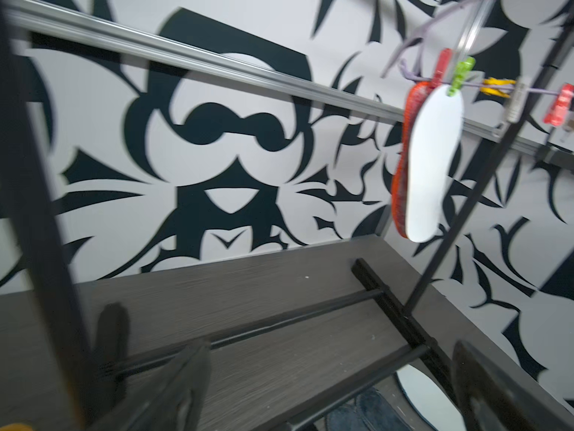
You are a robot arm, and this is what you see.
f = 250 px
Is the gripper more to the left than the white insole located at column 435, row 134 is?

Yes

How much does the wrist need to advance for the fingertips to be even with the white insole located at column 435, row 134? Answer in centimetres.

Approximately 31.1 centimetres.

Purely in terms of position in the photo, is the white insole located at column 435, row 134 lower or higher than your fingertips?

Higher.

